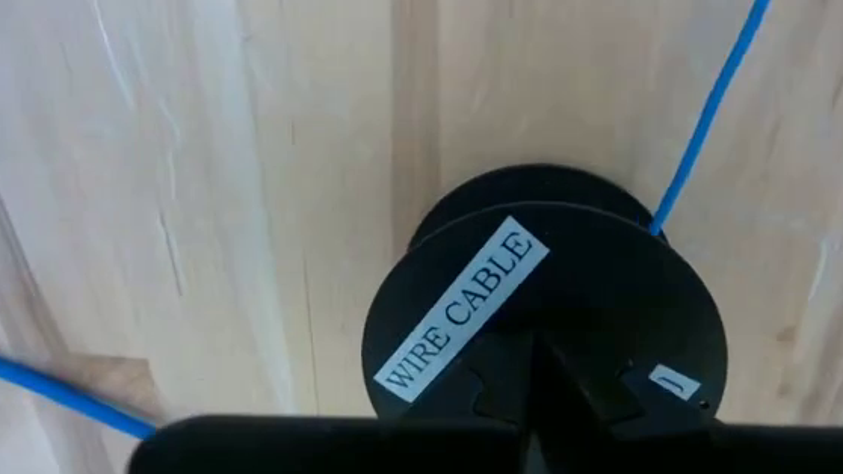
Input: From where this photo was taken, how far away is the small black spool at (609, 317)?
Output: About 9 cm.
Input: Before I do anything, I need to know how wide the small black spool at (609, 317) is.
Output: About 6 cm.
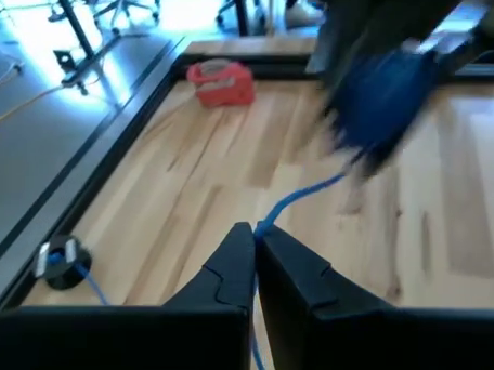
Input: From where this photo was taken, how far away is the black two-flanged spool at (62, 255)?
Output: About 46 cm.
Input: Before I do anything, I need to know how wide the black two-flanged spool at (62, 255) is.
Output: About 7 cm.
